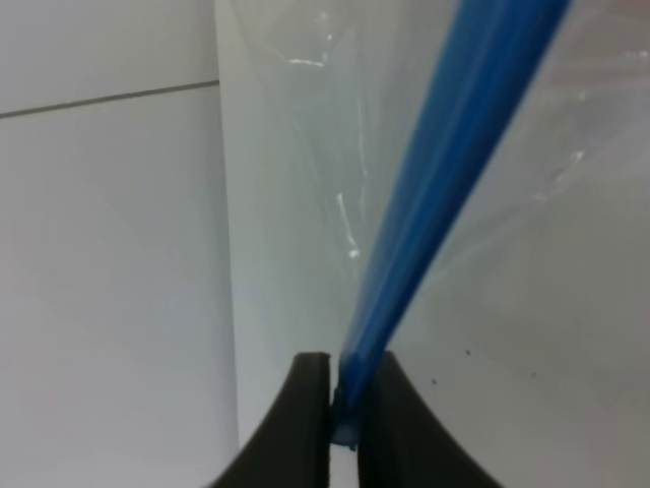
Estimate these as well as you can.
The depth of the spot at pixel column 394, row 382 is eleven centimetres.
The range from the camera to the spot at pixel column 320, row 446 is ten centimetres.
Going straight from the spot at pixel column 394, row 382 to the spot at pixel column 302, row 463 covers three centimetres.
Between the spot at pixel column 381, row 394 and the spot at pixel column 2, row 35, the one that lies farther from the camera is the spot at pixel column 2, row 35.
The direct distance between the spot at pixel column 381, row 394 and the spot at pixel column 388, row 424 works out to one centimetre.
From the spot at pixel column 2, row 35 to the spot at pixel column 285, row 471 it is thirty centimetres.
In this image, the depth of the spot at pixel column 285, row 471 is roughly eight centimetres.
